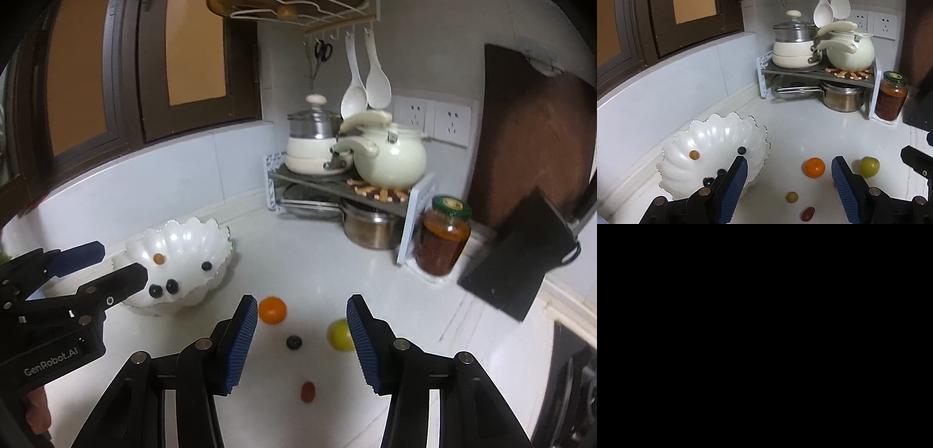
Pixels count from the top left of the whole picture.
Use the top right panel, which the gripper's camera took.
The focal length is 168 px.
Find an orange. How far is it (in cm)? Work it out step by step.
Position in the image: (814, 167)
Opposite edges: (808, 158), (818, 177)
Size in pixels = √((818 − 808)² + (177 − 158)²) = 21 px
Physical size ≈ 4.4 cm
Distance from the camera = focal length × physical size ÷ size in pixels = 168 × 4.4 ÷ 21 = 35.2 cm
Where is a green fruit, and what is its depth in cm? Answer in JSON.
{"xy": [869, 167], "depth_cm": 30.5}
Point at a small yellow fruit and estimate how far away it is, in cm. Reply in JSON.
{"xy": [792, 196], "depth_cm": 29.1}
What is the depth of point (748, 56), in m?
0.573
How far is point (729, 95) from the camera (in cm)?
55.4
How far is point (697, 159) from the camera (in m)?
0.385
